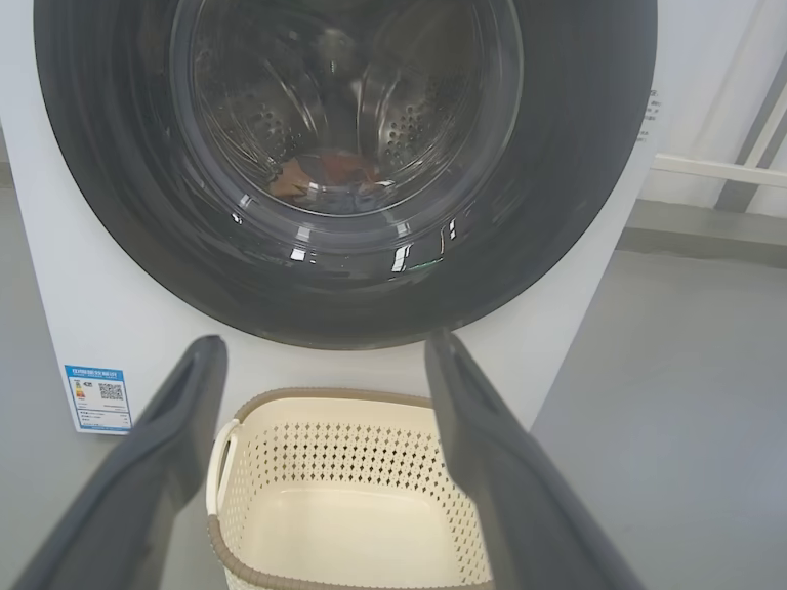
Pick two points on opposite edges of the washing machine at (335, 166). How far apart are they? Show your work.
True span ≈ 57.3 cm
Opposite edges: (11, 166), (648, 166)
Apparent span = 648 - 11 = 637 px
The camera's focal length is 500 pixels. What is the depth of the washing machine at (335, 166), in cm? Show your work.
Depth = focal length * true span / apparent span = 500 * 57.3 / 637 = 45.0 cm
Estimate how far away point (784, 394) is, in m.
0.857
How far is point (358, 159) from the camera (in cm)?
47.6
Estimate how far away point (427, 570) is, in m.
0.529
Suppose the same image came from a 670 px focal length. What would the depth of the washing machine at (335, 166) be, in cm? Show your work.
Depth = focal length * true span / apparent span = 670 * 57.3 / 637 = 60.3 cm
